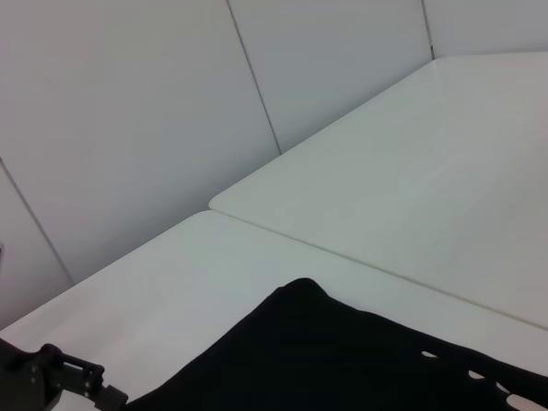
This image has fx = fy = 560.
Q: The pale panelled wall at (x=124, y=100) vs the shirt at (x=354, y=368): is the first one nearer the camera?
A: no
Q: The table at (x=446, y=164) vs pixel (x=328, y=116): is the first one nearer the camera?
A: yes
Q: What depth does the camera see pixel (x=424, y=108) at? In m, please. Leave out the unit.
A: 0.903
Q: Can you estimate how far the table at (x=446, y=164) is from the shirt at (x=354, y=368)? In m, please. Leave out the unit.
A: 0.351
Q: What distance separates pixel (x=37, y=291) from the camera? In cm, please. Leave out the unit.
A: 80.8
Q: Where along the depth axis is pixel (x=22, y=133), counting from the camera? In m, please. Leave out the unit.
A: 0.750
